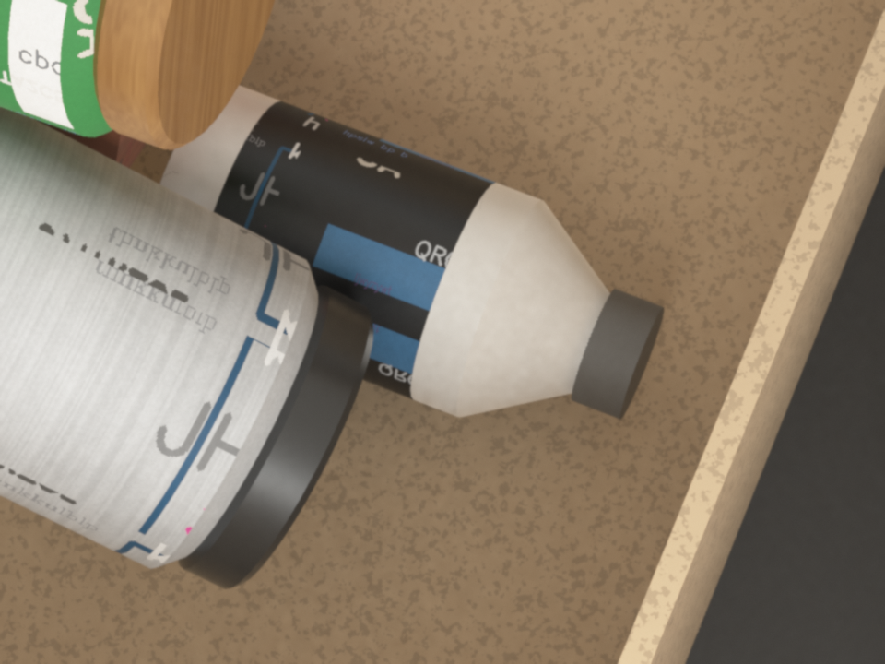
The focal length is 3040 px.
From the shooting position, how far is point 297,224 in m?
0.739

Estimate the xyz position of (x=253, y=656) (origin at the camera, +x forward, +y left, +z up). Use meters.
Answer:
(0.763, 0.048, -0.081)

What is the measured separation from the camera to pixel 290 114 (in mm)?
757

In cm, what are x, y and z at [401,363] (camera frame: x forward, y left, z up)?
(74.3, 1.0, -0.8)

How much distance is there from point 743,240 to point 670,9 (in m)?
0.069

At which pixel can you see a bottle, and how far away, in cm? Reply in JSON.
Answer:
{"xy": [425, 261], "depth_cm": 73.5}

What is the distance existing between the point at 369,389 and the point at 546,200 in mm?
70

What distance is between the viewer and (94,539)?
2.309 ft

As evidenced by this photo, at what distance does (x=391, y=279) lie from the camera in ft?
2.413

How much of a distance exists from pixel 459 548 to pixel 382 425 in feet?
0.126

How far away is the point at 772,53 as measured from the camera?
813 mm

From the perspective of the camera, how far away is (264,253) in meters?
0.699

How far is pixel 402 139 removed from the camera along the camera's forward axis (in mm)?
808

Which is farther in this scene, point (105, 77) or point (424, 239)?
point (424, 239)

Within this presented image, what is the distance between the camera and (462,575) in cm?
76.9

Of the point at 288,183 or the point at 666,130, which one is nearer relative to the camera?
the point at 288,183

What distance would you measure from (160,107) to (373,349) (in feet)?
0.419

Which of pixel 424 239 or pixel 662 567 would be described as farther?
pixel 424 239
